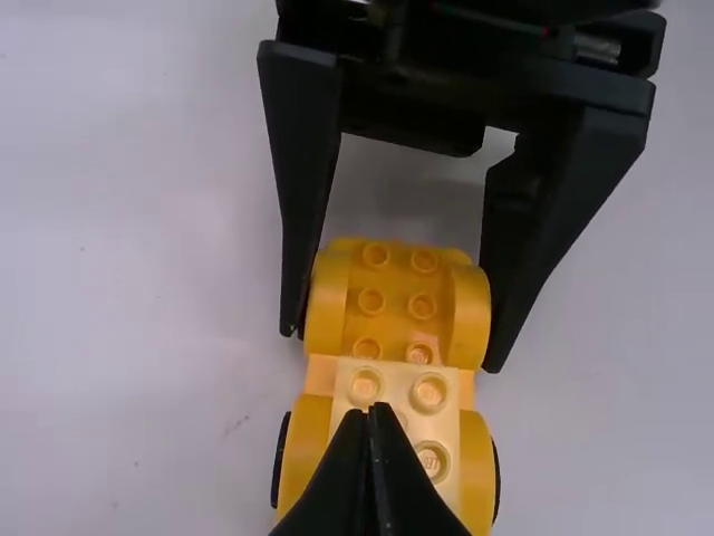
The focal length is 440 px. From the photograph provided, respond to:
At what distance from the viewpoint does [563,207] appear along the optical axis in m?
0.111

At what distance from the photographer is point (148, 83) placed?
19.6 cm

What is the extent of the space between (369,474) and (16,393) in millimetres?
133

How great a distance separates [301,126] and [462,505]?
3.90 inches

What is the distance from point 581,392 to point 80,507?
166 millimetres

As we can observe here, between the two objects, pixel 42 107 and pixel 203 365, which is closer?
pixel 203 365

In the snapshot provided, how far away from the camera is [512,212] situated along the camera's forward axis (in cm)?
12.9

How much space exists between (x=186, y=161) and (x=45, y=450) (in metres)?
0.115

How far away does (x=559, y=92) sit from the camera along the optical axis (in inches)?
3.98

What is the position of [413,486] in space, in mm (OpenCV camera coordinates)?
(7, 30, 61)

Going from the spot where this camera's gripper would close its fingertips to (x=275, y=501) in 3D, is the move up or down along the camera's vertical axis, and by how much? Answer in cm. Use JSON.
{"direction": "down", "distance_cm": 2.9}

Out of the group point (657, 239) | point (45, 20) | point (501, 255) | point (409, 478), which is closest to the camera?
point (409, 478)

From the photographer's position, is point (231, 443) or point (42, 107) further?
point (42, 107)

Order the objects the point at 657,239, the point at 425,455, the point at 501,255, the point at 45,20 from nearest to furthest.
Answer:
1. the point at 425,455
2. the point at 501,255
3. the point at 657,239
4. the point at 45,20

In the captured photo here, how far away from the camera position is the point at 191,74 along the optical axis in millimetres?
200

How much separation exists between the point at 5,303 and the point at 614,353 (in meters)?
0.220

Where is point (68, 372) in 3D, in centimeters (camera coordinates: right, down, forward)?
(-10.0, 3.3, 14.4)

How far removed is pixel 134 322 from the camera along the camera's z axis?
0.153 metres

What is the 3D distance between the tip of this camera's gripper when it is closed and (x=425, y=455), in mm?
19

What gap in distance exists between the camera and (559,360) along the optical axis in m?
0.158

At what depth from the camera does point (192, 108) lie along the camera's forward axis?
192 mm

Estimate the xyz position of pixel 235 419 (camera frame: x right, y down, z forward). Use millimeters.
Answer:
(-43, 48, 142)

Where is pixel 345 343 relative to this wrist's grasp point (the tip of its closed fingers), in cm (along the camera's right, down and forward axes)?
(-0.6, -1.5, 2.7)

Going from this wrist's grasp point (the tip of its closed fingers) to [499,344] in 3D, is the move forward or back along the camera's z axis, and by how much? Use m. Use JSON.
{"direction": "forward", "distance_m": 0.038}

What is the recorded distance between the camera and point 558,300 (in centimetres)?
16.7

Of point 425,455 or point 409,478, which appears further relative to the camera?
point 425,455

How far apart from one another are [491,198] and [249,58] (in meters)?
0.138
